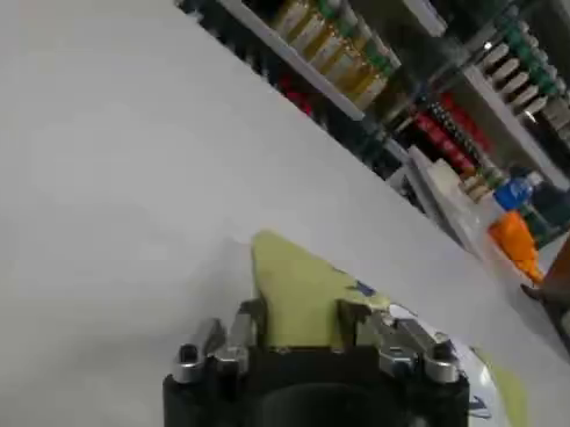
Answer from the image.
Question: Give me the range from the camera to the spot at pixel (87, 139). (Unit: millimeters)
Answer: The spot at pixel (87, 139) sits about 213 mm away.

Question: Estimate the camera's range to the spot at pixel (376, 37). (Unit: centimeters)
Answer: Approximately 119 cm.

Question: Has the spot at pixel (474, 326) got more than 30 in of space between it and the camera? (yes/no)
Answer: No

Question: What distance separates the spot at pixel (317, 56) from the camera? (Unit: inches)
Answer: Approximately 47 in.

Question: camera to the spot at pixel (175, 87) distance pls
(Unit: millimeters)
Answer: About 318 mm from the camera.

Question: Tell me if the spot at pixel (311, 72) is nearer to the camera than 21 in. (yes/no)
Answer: No

